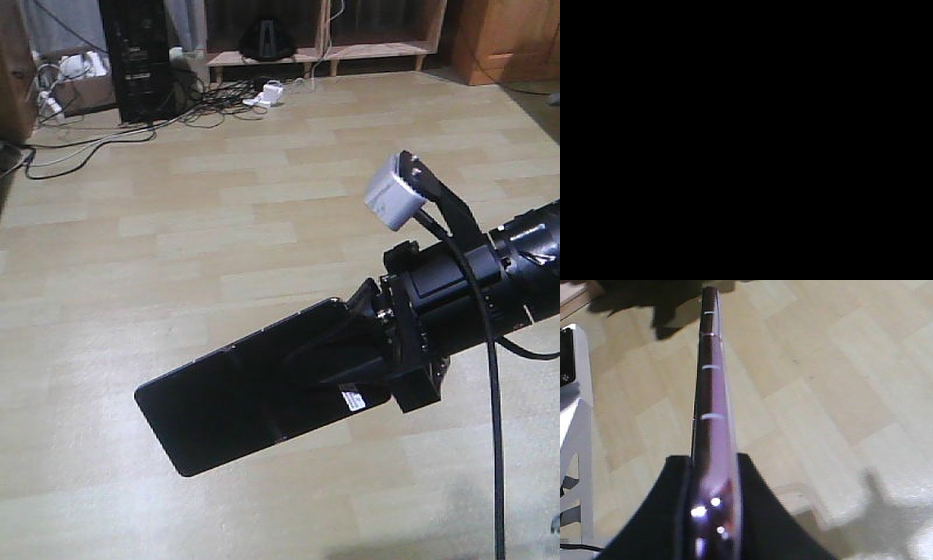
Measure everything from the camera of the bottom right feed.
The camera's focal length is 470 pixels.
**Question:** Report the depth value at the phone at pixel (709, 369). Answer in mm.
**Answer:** 150

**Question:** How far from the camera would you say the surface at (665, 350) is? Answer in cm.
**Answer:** 152.5

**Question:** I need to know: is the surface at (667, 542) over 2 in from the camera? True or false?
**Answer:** True

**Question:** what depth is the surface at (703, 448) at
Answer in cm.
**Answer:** 11.1

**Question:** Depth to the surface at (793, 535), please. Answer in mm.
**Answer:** 84

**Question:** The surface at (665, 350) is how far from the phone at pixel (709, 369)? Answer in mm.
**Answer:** 1415

